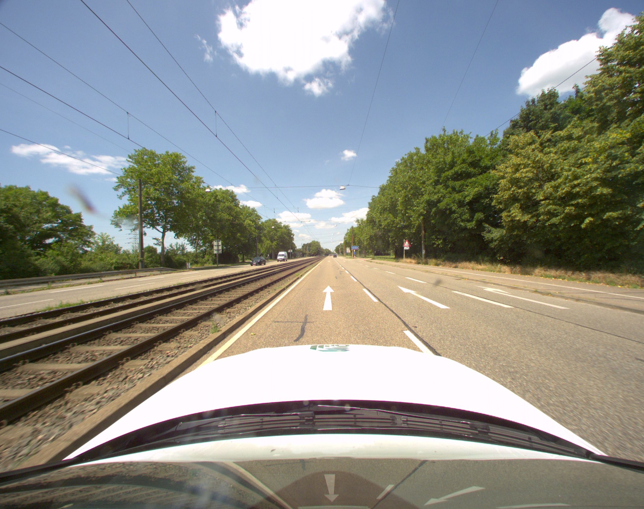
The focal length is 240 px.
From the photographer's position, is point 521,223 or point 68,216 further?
point 68,216

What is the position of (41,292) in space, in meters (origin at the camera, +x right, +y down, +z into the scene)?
(-16.64, 2.29, 14.07)

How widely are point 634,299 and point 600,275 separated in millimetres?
4146

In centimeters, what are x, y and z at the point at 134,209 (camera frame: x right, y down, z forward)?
(-2469, -551, 3090)

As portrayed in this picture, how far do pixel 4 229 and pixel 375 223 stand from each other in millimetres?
53782

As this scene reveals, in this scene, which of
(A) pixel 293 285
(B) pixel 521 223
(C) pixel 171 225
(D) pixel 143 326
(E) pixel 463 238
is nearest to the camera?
(D) pixel 143 326

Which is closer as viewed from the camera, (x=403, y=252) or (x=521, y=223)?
(x=521, y=223)

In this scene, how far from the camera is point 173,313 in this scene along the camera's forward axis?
22.1ft

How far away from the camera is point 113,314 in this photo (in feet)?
22.0

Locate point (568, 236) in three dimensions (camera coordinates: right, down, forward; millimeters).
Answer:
(12105, -812, 12037)

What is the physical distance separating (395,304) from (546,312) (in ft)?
12.1

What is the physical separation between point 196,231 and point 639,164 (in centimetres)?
4424

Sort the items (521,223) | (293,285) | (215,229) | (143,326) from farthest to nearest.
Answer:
(215,229), (521,223), (293,285), (143,326)

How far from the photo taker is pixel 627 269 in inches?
395

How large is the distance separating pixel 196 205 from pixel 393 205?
31234 mm

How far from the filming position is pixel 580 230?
36.7ft

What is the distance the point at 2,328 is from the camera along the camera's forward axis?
18.2 ft

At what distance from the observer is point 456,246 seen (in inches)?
1083

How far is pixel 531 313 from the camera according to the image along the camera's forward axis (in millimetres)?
6045

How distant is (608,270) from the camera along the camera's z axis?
34.6 feet

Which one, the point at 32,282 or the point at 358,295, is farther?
the point at 32,282

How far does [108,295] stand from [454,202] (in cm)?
2390

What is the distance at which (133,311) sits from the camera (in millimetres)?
6556
